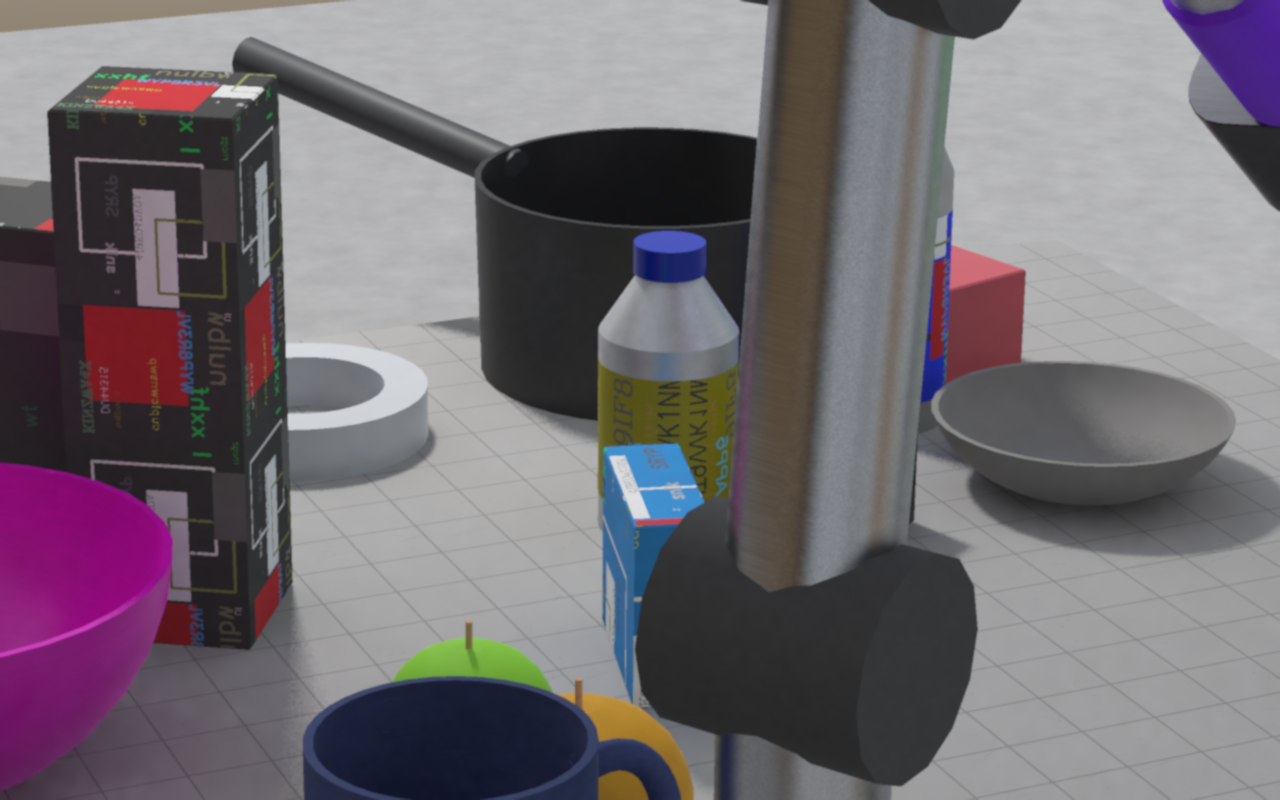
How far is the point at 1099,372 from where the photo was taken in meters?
1.507

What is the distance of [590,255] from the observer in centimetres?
149.7

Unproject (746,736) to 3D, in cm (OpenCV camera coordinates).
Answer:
(2.9, 9.1, 89.8)

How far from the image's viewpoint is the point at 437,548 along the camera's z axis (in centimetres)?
138.2

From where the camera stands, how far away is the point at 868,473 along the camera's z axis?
0.872m

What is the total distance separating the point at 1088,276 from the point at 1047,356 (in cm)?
13.2

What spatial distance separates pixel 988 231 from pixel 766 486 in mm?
3803

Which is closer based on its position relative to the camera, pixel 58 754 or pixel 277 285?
pixel 58 754

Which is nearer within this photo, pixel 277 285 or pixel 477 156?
pixel 277 285

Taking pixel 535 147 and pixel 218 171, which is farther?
pixel 535 147

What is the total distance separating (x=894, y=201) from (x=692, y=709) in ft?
0.500

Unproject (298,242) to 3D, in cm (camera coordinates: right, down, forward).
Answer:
(-47.1, -21.7, 456.6)

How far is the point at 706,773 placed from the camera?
118.9cm

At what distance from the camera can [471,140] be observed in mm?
1615

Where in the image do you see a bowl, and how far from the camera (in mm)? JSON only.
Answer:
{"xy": [1082, 429], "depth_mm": 1499}

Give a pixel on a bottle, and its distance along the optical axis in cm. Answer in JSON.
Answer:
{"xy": [670, 363], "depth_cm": 135.5}

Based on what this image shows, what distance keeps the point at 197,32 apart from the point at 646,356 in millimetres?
4434

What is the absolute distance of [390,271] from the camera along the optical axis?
14.596 feet

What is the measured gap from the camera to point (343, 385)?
1.534 m
